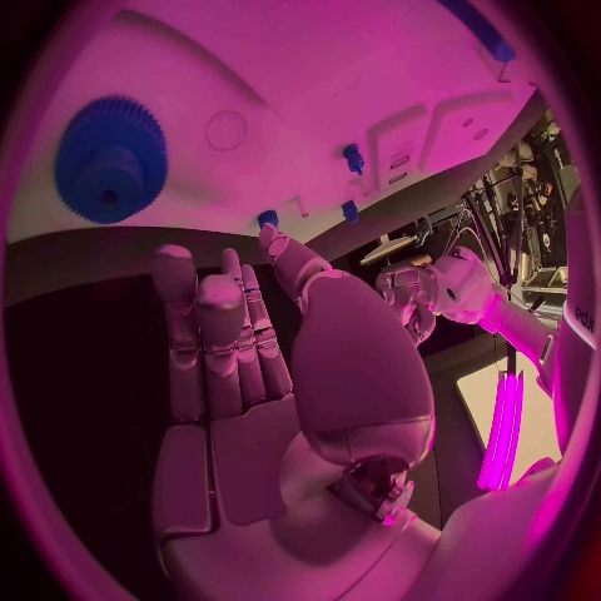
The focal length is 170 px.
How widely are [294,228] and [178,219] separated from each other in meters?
0.16

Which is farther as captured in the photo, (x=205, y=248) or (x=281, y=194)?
(x=205, y=248)

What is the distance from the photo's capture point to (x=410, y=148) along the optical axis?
0.378 ft

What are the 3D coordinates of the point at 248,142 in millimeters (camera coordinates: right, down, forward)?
(-29, -77, 83)

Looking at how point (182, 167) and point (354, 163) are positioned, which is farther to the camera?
point (354, 163)

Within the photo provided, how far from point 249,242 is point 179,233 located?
0.11 meters

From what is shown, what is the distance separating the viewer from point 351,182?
0.17 m

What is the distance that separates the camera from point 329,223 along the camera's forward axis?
277 millimetres

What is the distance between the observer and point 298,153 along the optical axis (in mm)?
108

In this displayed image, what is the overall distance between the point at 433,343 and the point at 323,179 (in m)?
3.42

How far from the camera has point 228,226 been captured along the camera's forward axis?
0.16 m

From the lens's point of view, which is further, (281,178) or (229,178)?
(281,178)

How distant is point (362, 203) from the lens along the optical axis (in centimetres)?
23.7

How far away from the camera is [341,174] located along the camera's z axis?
150mm

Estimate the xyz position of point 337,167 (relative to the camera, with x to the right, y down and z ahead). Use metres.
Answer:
(0.039, -0.100, 0.137)

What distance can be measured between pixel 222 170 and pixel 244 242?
14.3cm

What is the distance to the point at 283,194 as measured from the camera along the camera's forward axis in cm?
15.3

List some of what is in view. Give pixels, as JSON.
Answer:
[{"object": "blue gear", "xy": [110, 158]}]
